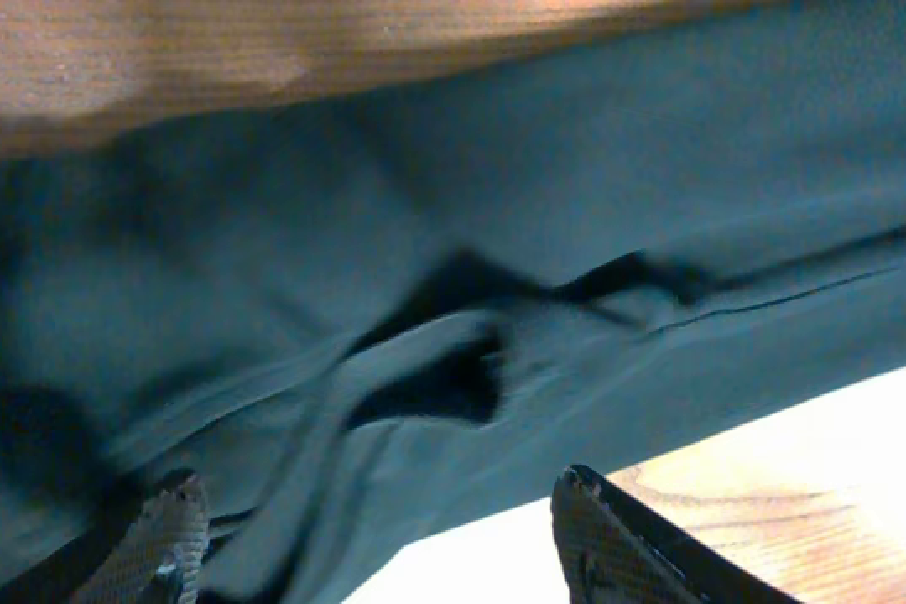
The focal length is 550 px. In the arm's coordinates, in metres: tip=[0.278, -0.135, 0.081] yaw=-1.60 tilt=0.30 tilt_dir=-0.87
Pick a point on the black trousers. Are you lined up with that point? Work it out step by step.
Black trousers: at (395, 319)
Where the gripper would land: (319, 343)
Error right in the image ~ 0.025 m
Error up in the image ~ 0.006 m
Image right, in the arm's axes = (cos(yaw), sin(yaw)) = (cos(-1.60), sin(-1.60)) = (-0.029, -1.000)
Image up, in the arm's axes = (-sin(yaw), cos(yaw)) = (1.000, -0.029)
Move = error right * image right + error up * image up = 0.025 * (-0.029, -1.000) + 0.006 * (1.000, -0.029) = (0.005, -0.025) m
Goal = tip + move = (0.278, -0.135) + (0.005, -0.025) = (0.283, -0.160) m
Distance to move = sqrt(0.005**2 + (-0.025)**2) = 0.025 m
Lined up (within 0.02 m)? 0.025 >= 0.02, so no
